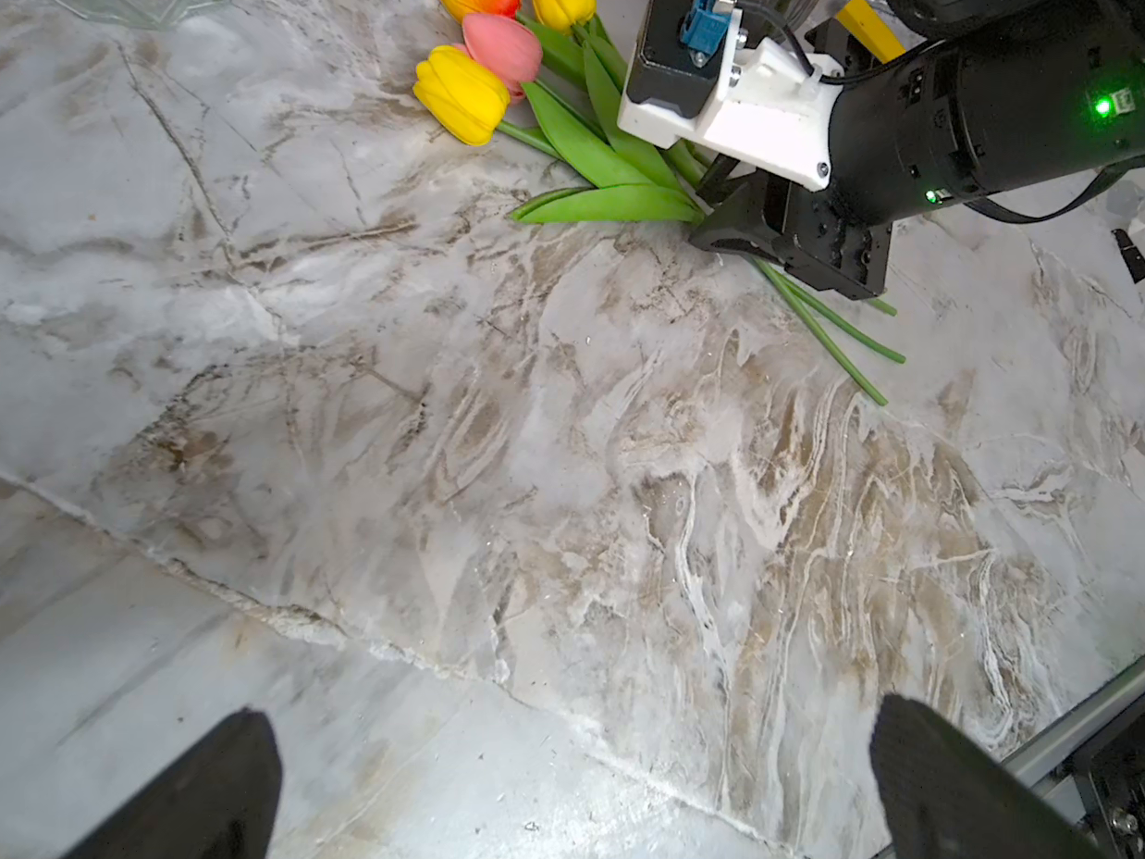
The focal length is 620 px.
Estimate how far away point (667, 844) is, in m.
0.26
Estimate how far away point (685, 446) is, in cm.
32.4
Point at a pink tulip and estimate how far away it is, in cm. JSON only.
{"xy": [504, 47], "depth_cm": 30.1}
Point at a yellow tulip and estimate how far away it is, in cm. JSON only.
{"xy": [467, 97], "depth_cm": 29.1}
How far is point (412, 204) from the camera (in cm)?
29.6
